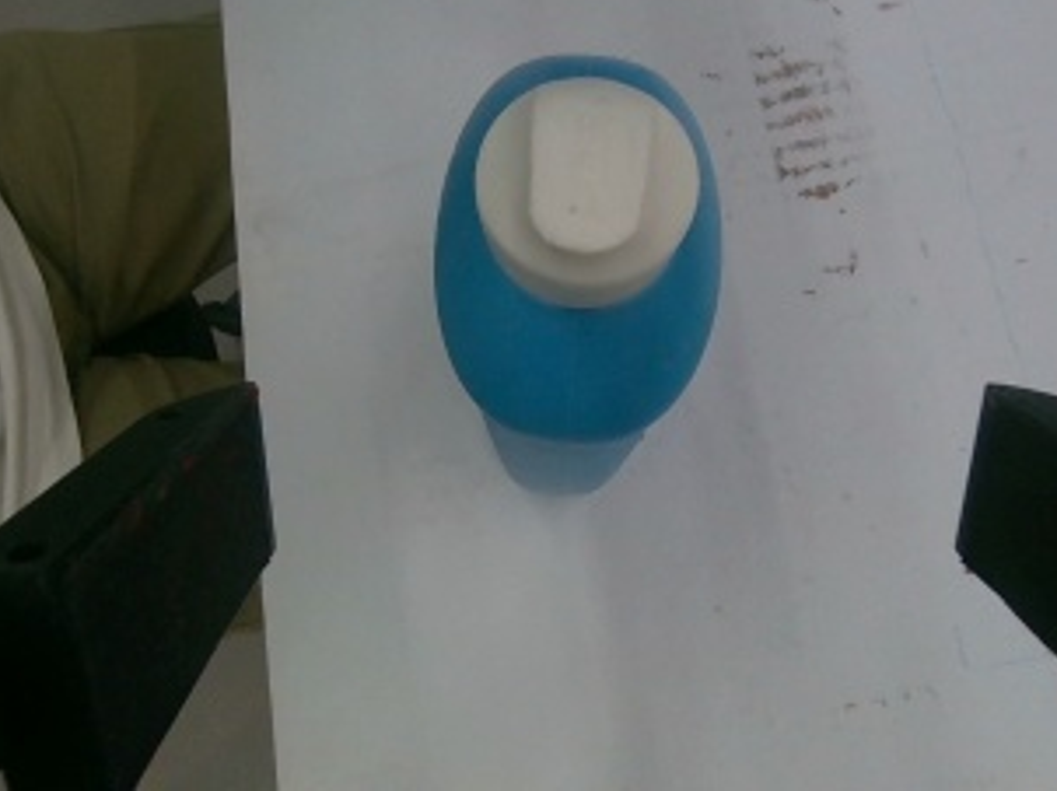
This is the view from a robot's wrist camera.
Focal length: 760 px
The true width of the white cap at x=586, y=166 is 3 cm.
